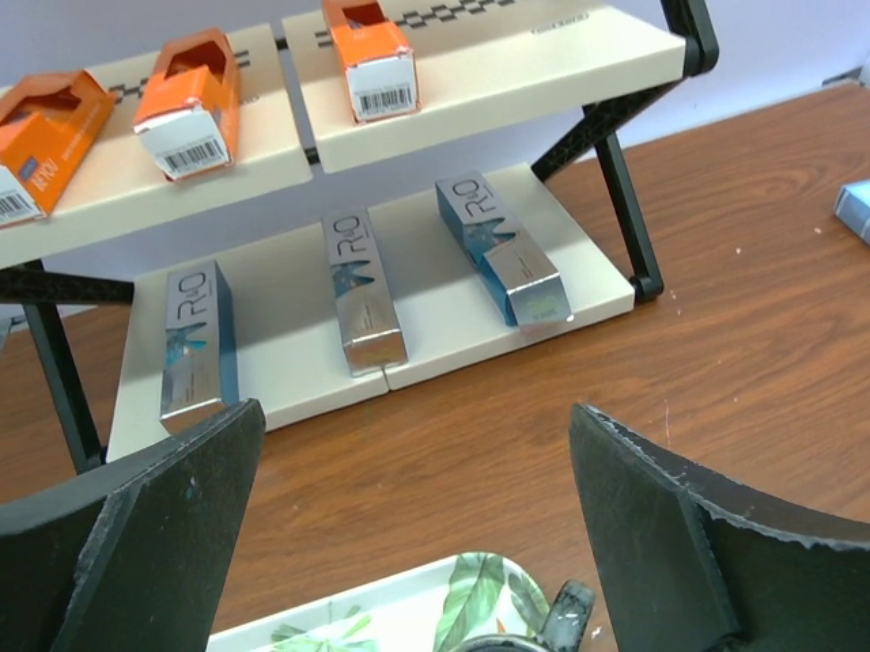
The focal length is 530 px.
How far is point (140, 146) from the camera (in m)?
0.322
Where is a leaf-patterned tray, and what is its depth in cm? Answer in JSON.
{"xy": [464, 596], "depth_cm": 33.4}
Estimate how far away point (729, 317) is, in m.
0.463
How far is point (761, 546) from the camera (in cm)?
6.1
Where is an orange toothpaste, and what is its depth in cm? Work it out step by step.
Position in the image: (375, 55)
Edges: (340, 64), (408, 44)
Apparent span = √((408 - 340)² + (64 - 44)²) = 71 px
True span ≈ 3.7 cm
Depth = focal length × true span / apparent span = 530 × 3.7 / 71 = 27.6 cm
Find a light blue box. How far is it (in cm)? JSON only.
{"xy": [850, 207], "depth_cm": 51.2}
